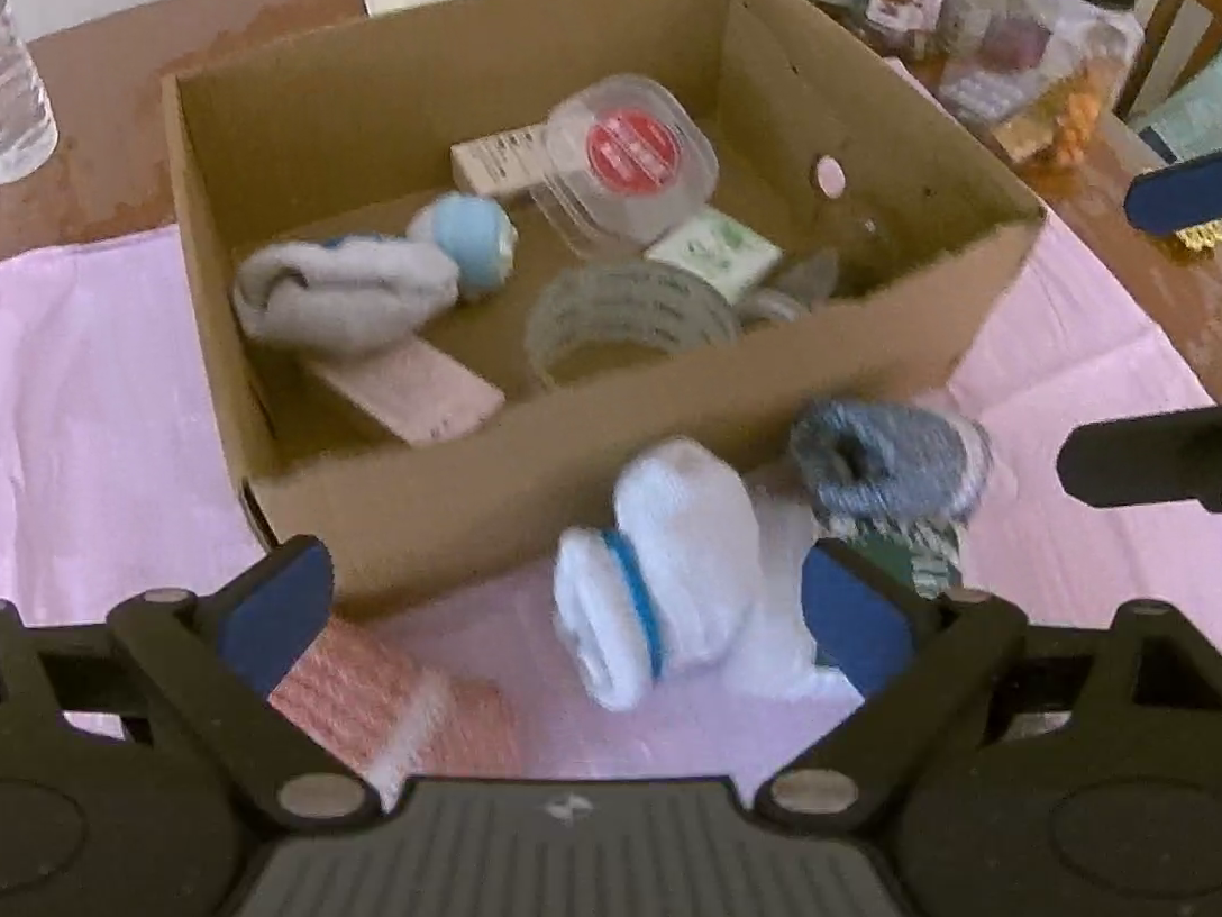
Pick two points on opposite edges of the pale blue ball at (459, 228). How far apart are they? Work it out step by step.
Real size ≈ 4.6 cm
Edge pixels: (433, 200), (507, 278)
Apparent size = √((507 - 433)² + (278 - 200)²) = 108 px
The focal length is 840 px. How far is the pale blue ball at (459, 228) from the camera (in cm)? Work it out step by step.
Depth = focal length × real size / apparent size = 840 × 4.6 / 108 = 35.8 cm
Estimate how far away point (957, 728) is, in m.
0.07
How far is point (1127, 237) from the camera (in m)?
0.44
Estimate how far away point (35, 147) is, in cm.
43.8
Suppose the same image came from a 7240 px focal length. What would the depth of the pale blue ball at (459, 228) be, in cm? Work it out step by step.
Depth = focal length × real size / apparent size = 7240 × 4.6 / 108 = 308.4 cm
